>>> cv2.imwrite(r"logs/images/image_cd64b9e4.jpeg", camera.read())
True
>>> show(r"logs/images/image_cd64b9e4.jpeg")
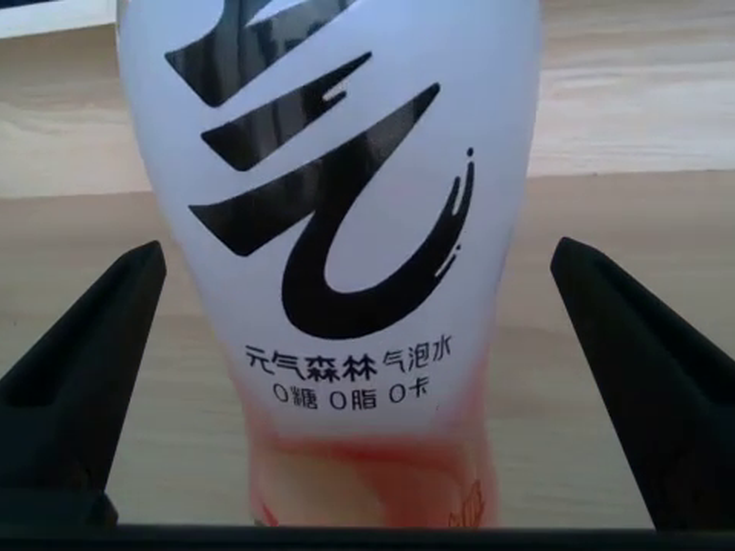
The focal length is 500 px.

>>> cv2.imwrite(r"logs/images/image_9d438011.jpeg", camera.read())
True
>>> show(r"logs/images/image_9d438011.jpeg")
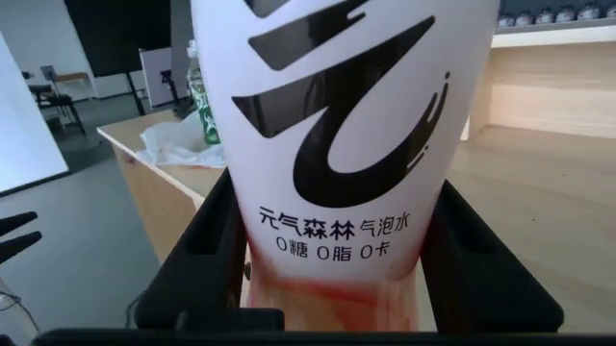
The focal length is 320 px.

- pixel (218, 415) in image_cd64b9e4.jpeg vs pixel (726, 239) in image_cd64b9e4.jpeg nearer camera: pixel (218, 415) in image_cd64b9e4.jpeg
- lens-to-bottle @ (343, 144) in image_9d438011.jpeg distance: 6.2 cm
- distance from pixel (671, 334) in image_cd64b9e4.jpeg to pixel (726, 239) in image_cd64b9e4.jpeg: 27.7 cm
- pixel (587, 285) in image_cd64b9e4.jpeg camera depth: 10.9 cm
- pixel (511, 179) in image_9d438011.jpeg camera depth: 41.6 cm
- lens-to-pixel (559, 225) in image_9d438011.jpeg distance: 32.8 cm
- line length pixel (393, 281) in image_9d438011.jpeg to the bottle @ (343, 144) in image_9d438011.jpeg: 4.8 cm
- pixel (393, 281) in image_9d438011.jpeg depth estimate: 8.9 cm
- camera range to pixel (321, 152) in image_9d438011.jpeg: 6.3 cm
